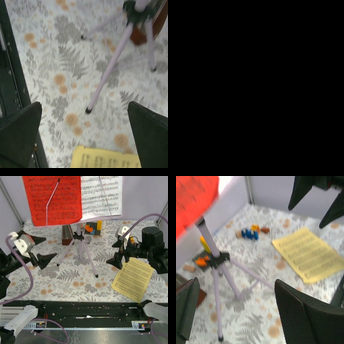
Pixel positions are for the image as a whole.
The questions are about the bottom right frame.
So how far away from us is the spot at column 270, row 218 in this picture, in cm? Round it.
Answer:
94
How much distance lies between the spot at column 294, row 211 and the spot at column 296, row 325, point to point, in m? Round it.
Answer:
0.98
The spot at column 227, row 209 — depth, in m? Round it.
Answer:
0.95
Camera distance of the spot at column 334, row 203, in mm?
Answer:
298
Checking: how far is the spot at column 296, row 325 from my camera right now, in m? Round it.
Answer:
0.10
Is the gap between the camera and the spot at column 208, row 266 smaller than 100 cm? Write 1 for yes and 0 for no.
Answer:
1
